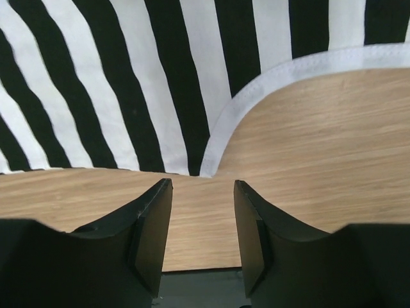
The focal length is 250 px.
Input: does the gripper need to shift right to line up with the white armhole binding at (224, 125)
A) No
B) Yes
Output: B
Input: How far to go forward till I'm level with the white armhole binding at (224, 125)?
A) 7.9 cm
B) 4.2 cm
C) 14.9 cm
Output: B
